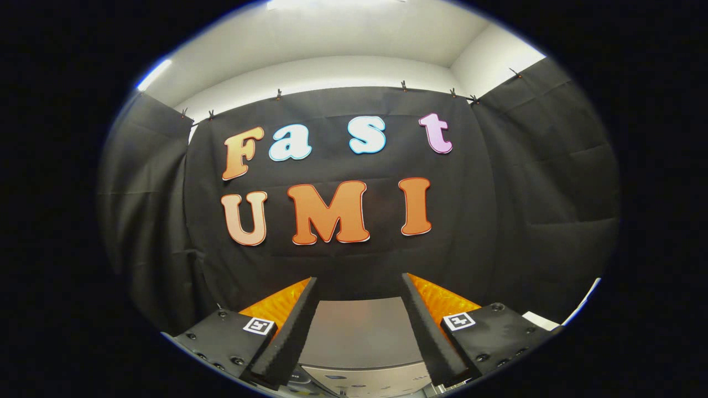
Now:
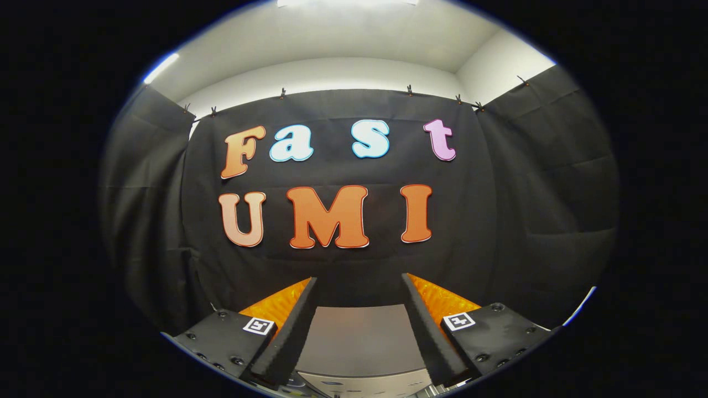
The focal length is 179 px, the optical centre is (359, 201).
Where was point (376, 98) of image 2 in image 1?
[371, 95]
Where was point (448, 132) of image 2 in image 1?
[443, 126]
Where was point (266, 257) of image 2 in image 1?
[270, 255]
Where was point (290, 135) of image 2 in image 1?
[288, 134]
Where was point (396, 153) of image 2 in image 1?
[393, 148]
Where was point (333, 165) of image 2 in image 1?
[332, 161]
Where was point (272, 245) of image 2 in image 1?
[276, 242]
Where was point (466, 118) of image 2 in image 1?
[461, 111]
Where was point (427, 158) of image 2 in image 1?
[424, 151]
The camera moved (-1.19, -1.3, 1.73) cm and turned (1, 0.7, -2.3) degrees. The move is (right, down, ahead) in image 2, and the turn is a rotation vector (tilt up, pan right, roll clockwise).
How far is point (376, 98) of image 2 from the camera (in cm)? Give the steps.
Same point in image 1: (371, 95)
Lens distortion: too large to triangulate
Depth ≈ 89.9 cm
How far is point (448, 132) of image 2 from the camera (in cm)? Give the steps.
Same point in image 1: (443, 126)
Lens distortion: too large to triangulate
Depth ≈ 89.4 cm
